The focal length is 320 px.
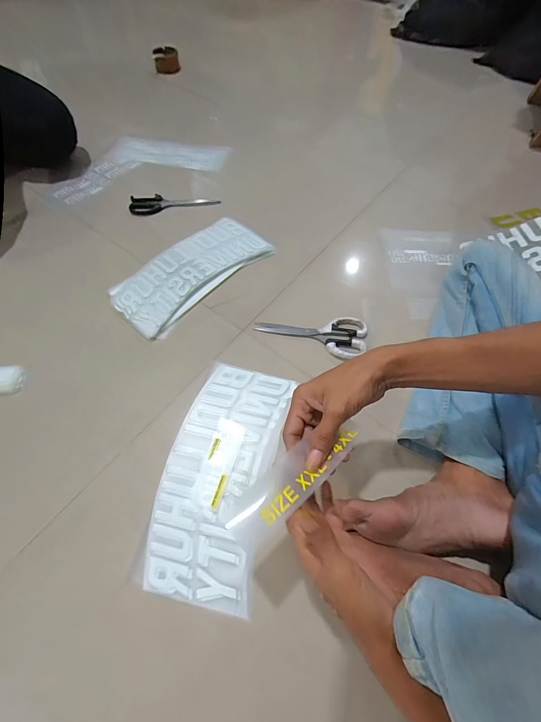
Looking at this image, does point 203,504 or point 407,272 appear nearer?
point 203,504

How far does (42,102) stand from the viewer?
0.78m

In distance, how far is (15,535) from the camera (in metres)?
0.43

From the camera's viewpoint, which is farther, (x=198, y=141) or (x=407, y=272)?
(x=198, y=141)

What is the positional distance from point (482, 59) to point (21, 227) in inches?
69.33

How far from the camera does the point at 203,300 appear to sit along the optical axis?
0.61 meters

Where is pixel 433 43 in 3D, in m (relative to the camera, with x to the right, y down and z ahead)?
(0.651, -1.269, 1.291)

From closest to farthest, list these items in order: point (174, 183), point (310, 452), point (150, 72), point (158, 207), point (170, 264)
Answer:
point (310, 452) → point (170, 264) → point (158, 207) → point (174, 183) → point (150, 72)

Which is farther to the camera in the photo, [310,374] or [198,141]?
[198,141]

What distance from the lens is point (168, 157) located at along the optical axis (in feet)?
2.87

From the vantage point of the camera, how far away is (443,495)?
15.84 inches

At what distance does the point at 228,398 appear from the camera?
519 mm

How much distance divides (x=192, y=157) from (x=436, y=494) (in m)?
0.94

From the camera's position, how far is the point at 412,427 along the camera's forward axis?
1.579ft

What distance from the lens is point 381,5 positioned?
1.73 meters

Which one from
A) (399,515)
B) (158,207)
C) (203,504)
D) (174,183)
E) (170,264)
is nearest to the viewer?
(399,515)

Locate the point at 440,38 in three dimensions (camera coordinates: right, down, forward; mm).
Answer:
(667, -1266, 1269)

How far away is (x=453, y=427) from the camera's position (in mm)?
462

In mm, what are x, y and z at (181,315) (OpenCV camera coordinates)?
(-163, -84, 591)

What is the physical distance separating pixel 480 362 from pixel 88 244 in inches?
31.02

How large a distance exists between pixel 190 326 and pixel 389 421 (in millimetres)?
374

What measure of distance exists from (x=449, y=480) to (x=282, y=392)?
0.850 feet

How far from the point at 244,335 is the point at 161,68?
1.19 m
